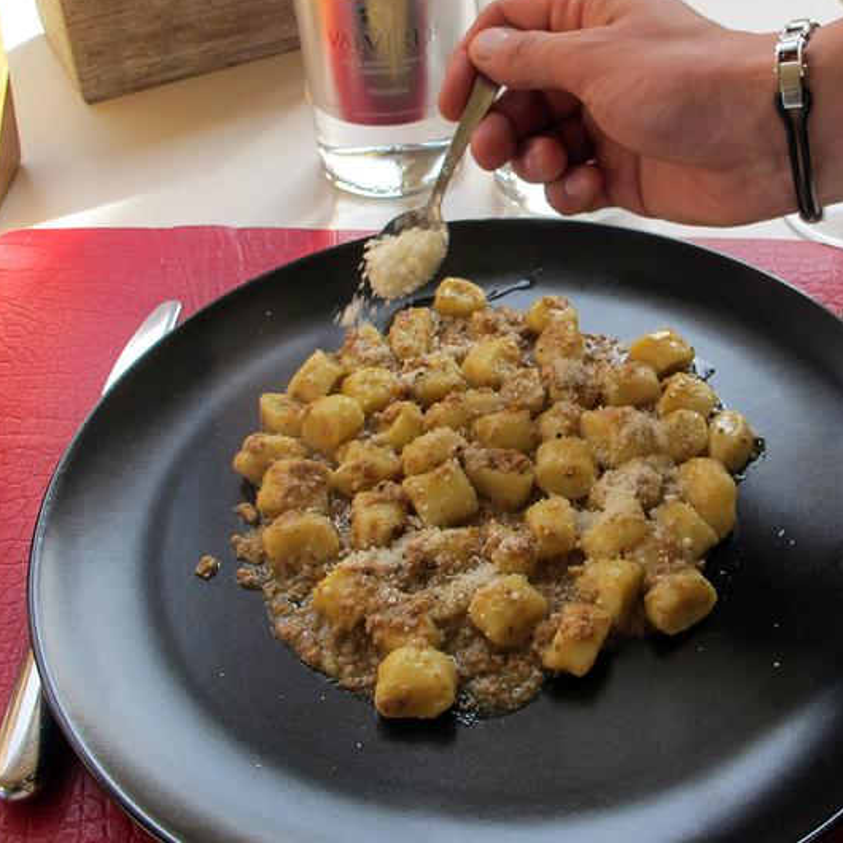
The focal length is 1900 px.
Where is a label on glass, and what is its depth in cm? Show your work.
Position in the image: (376, 45)
Edges: (301, 51), (457, 38)
Size in pixels = sqrt((457 - 301)^2 + (51 - 38)^2) = 157 px
Actual size: about 5.8 cm
Depth = focal length * actual size / size in pixels = 1900 * 5.8 / 157 = 70.2 cm
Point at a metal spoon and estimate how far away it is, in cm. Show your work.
Position in the image: (450, 163)
Edges: (403, 233), (492, 81)
Size in pixels = sqrt((492 - 403)^2 + (233 - 81)^2) = 176 px
Actual size: about 6.3 cm
Depth = focal length * actual size / size in pixels = 1900 * 6.3 / 176 = 68.0 cm
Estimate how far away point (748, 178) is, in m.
0.698
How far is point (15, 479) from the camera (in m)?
0.606
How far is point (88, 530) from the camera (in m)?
0.561
